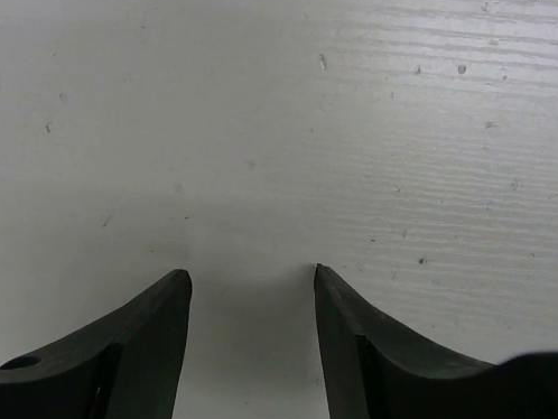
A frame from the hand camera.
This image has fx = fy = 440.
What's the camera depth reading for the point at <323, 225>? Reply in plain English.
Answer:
The estimated depth of the point at <323, 225> from the camera is 15.1 centimeters.
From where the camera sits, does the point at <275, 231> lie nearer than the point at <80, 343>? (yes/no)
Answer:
no
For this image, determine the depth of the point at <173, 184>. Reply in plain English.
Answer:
The distance between the lens and the point at <173, 184> is 15.3 centimeters.
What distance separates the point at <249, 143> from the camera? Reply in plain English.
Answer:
The distance from the camera to the point at <249, 143> is 14.9 centimeters.
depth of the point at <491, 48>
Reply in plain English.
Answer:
The point at <491, 48> has a depth from the camera of 14.0 centimeters.
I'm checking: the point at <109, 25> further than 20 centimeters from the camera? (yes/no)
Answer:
no
